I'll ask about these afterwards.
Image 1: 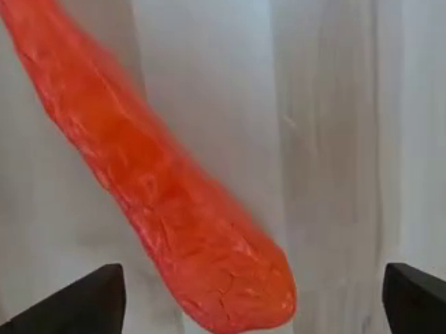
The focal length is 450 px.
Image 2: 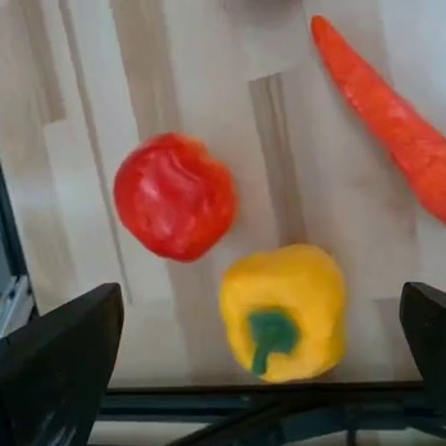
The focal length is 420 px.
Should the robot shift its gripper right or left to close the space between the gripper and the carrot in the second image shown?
right

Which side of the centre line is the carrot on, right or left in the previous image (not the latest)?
left

